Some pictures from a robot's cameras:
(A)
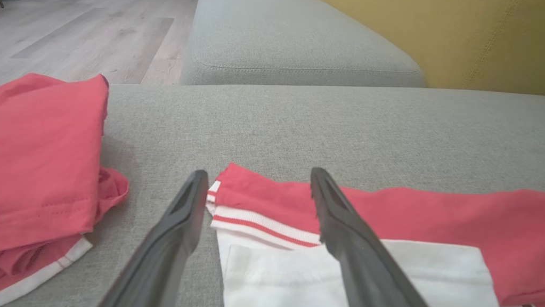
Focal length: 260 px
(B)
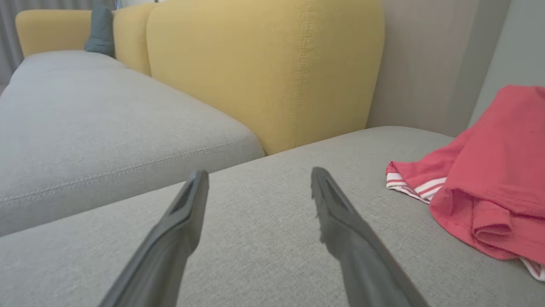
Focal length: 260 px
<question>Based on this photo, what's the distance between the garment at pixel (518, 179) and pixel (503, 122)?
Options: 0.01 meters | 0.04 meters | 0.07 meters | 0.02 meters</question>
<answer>0.07 meters</answer>
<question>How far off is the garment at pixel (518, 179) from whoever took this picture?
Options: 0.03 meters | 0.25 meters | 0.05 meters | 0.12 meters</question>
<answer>0.25 meters</answer>
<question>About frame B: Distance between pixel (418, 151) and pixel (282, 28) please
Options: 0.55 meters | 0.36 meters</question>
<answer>0.36 meters</answer>
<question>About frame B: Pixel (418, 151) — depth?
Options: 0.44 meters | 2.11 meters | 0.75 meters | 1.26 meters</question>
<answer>0.44 meters</answer>
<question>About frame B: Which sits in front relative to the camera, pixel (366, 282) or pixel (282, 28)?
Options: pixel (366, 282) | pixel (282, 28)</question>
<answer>pixel (366, 282)</answer>
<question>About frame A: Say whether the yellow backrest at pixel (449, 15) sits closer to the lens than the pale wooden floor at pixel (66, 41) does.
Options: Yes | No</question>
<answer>Yes</answer>
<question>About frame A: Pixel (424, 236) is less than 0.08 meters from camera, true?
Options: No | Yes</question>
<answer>No</answer>
